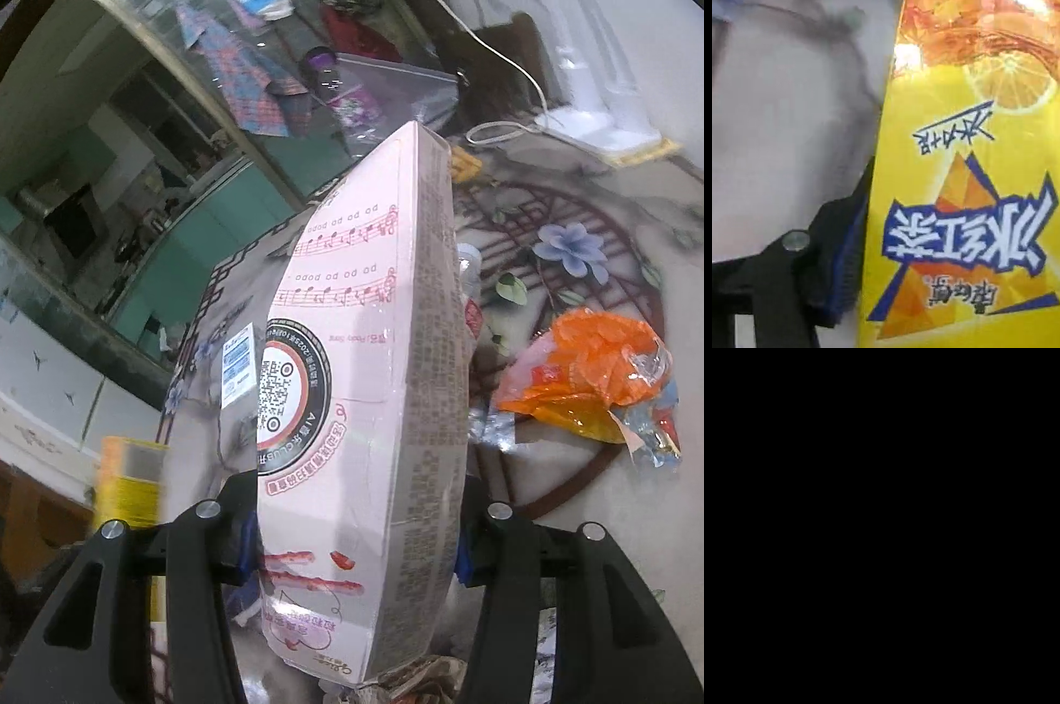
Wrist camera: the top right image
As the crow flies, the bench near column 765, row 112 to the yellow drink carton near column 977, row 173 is 21 centimetres.
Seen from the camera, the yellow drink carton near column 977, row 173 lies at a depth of 10 centimetres.
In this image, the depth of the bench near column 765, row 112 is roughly 27 centimetres.
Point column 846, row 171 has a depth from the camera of 24 centimetres.
